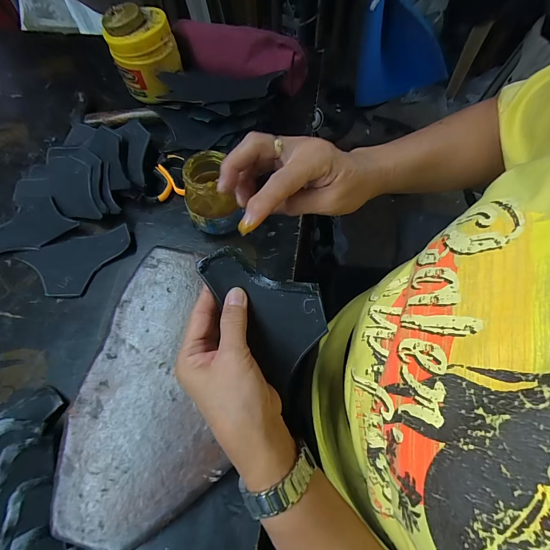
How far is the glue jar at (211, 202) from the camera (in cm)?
36.1
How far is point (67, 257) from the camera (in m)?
0.368
